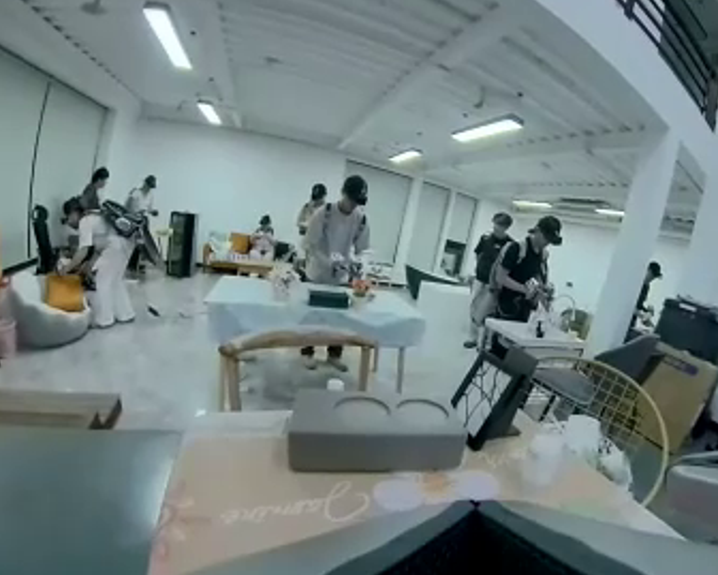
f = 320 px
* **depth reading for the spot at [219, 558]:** 25 centimetres.
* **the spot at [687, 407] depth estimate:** 124 centimetres.
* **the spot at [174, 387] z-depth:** 222 centimetres.
